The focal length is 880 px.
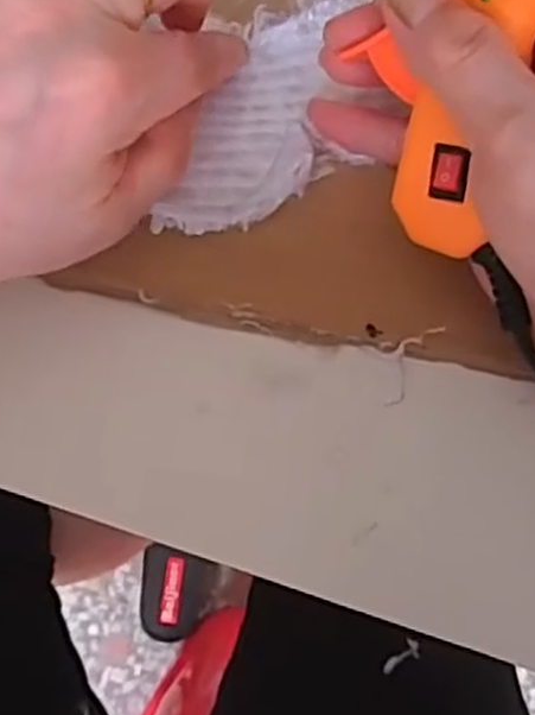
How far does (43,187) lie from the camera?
232mm

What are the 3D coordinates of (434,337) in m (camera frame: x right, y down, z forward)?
(0.053, -0.006, 0.274)

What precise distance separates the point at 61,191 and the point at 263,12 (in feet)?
0.358

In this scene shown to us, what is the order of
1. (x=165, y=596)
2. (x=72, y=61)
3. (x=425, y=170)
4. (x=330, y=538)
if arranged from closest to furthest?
(x=72, y=61) < (x=425, y=170) < (x=330, y=538) < (x=165, y=596)

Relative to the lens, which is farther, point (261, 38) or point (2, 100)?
point (261, 38)

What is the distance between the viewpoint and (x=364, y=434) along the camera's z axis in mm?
275

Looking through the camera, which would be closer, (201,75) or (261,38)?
(201,75)

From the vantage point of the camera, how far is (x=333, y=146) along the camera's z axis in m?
0.287

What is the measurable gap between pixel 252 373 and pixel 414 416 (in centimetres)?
5.3

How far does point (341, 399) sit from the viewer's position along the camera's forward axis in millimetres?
277

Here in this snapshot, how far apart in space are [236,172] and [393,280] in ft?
0.207

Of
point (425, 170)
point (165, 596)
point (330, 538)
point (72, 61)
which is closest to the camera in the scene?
point (72, 61)

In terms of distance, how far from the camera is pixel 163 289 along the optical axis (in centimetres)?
28.5

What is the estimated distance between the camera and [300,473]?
27.4cm

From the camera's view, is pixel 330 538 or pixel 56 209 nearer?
pixel 56 209

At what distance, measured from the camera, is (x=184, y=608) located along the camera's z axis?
3.357 ft

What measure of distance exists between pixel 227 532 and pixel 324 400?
49 mm

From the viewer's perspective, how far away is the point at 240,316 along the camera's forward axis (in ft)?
0.925

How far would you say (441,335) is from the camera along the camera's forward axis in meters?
0.274

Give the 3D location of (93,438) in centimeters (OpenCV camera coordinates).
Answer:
(-5.4, 2.5, 28.2)

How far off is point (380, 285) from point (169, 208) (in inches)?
2.84

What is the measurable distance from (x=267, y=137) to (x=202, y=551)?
0.134 meters

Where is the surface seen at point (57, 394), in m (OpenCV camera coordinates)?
(-0.066, 0.011, 0.285)
